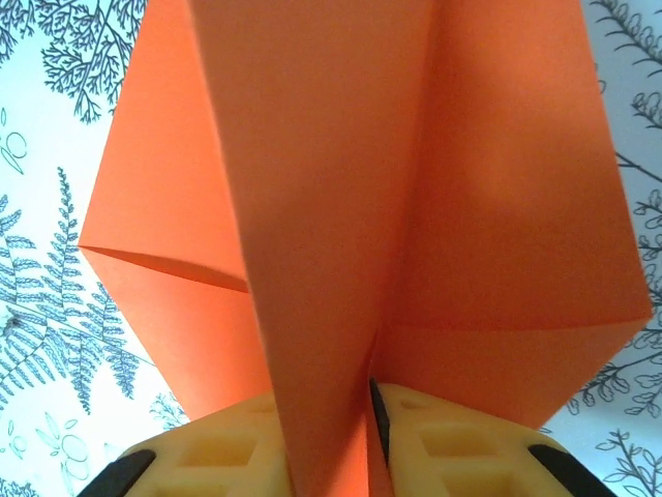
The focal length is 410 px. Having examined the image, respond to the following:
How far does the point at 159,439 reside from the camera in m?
0.07

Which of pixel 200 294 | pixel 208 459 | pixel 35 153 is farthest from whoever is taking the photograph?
pixel 35 153

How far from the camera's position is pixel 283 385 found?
0.06 metres

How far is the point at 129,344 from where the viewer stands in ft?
0.40

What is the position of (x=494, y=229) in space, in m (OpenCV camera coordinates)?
(0.033, -0.004, 0.082)

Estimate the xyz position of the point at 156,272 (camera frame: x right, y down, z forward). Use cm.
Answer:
(-4.0, 0.6, 9.1)

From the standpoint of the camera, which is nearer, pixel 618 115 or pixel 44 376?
pixel 618 115

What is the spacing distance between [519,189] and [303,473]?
0.07 metres

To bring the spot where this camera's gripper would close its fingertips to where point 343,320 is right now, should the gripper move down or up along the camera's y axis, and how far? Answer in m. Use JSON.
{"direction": "up", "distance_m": 0.022}

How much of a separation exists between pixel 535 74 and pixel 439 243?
37mm

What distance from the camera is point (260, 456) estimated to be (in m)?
0.06

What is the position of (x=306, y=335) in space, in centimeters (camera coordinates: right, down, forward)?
(-0.4, 1.4, 6.5)

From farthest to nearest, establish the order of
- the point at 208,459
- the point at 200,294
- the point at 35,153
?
the point at 35,153 > the point at 200,294 > the point at 208,459

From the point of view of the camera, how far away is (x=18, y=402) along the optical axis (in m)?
0.14

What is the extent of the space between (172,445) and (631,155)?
100 mm

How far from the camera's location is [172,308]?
0.09m

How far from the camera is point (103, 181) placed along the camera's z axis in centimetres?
8.6

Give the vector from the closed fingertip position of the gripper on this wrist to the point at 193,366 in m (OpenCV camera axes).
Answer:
(-0.035, -0.007, 0.005)

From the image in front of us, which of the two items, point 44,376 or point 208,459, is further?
point 44,376

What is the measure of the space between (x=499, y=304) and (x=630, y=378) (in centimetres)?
3.6

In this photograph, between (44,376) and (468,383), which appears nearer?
(468,383)

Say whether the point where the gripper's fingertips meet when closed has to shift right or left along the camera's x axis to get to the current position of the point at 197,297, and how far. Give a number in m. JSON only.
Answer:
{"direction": "left", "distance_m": 0.033}

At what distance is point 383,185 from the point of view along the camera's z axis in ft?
0.24

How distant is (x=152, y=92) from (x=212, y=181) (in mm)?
21

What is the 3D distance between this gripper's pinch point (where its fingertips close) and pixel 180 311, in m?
0.04

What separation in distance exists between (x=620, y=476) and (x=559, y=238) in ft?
0.20

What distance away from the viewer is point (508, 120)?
7.8cm
